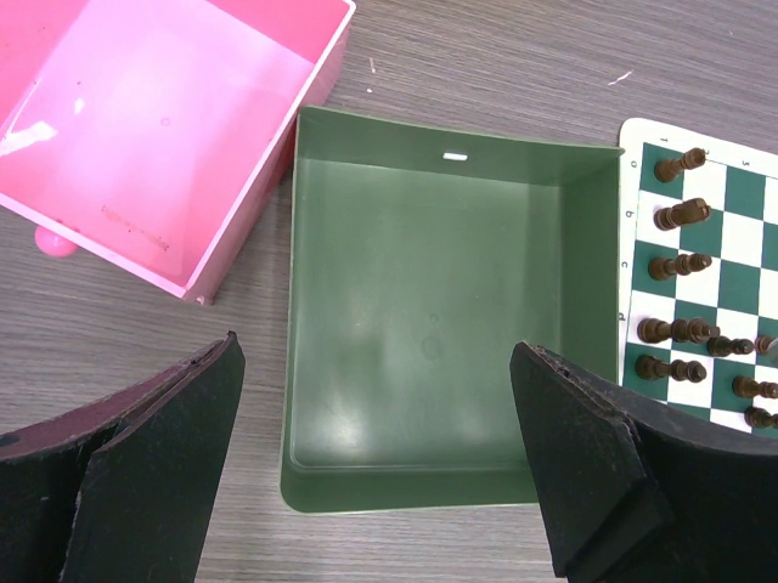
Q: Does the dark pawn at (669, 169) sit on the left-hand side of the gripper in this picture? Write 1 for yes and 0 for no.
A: 0
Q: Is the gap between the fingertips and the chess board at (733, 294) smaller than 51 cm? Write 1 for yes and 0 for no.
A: 1
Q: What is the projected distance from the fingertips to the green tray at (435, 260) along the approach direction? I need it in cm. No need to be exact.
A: 13 cm along the approach axis.
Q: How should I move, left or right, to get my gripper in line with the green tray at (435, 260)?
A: The green tray at (435, 260)? right.
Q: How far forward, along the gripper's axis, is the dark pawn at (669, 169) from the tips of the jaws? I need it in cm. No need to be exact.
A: 21 cm or so.
